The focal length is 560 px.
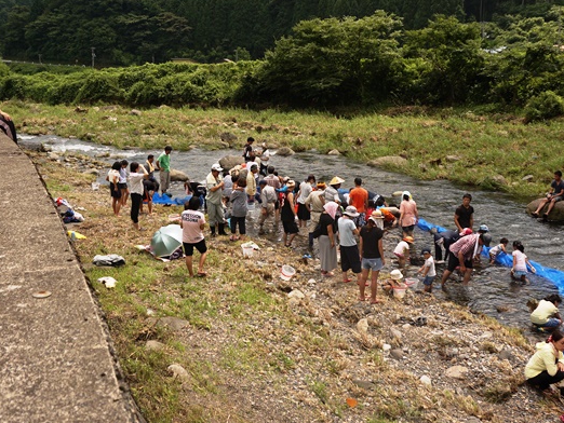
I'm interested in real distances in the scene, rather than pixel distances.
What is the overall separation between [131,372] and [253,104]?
3565 cm

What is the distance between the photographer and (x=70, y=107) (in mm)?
43104

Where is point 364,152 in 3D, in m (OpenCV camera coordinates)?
(3.50, -2.54, 24.38)

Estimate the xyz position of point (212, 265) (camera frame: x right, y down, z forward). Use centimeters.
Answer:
(-131, 101, 1051)

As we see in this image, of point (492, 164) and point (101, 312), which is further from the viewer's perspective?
point (492, 164)

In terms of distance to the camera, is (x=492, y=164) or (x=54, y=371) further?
(x=492, y=164)

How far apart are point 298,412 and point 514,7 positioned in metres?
86.7

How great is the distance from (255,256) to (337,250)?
5.77 ft

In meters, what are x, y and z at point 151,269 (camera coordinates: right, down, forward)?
(-2.23, 0.99, 9.56)

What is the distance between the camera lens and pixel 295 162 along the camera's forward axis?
23074 mm

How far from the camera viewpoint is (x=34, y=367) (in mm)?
2396

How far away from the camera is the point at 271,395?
6.26 m

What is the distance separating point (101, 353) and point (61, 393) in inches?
11.8

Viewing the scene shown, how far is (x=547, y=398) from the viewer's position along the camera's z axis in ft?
24.3

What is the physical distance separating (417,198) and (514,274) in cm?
641

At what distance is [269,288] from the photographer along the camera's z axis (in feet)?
32.4

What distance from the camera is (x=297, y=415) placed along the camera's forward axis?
6.02 metres

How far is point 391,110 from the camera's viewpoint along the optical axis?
114 feet

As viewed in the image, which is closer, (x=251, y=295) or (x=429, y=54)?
(x=251, y=295)

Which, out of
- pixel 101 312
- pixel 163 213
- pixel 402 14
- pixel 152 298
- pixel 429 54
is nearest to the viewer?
pixel 101 312

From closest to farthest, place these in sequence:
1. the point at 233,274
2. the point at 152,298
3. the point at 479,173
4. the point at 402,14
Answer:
the point at 152,298, the point at 233,274, the point at 479,173, the point at 402,14

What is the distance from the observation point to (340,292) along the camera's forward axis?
10388 mm

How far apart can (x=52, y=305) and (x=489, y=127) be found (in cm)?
2632
